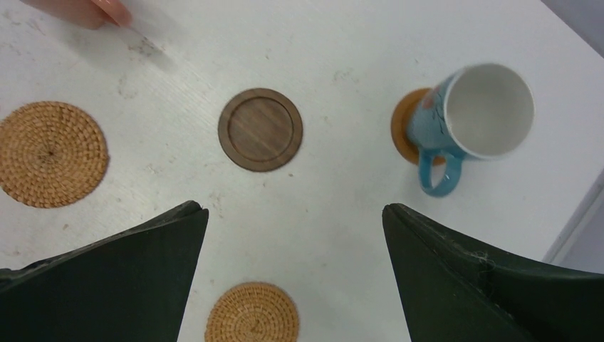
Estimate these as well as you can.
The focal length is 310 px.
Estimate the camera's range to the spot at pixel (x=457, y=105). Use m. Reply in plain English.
From where the picture was taken, the spot at pixel (x=457, y=105) is about 0.310 meters away.
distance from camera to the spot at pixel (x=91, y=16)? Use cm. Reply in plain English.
In this image, the depth of the spot at pixel (x=91, y=16) is roughly 29.1 centimeters.
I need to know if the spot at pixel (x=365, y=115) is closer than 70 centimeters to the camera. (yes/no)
yes
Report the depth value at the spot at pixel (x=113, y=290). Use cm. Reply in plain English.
The range from the camera to the spot at pixel (x=113, y=290) is 7.6 centimeters.
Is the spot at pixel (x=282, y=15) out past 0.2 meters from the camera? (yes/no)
yes
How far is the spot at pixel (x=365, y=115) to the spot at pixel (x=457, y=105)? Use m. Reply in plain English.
The real-world distance between the spot at pixel (x=365, y=115) and the spot at pixel (x=457, y=105) is approximately 0.094 meters.
